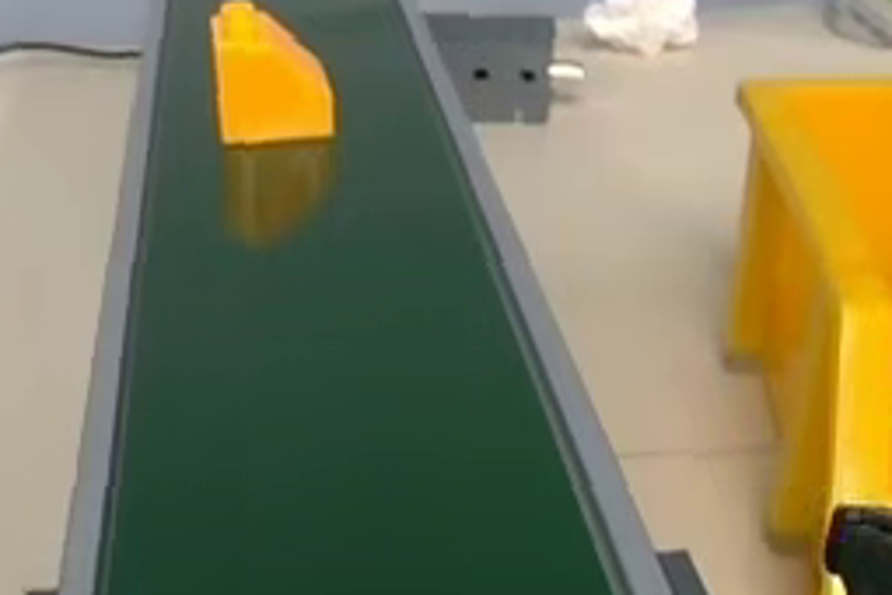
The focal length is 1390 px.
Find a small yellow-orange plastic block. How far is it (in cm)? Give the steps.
Pixel: (271, 89)
Edge pixels: (214, 75), (323, 66)
Size in pixels = √((323 - 214)² + (75 - 66)²) = 109 px
Actual size ≈ 2.9 cm
Depth = focal length · actual size / size in pixels = 1390 · 2.9 / 109 = 37.0 cm
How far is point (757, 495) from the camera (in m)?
0.36
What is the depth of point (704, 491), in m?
0.36
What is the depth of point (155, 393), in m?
0.25
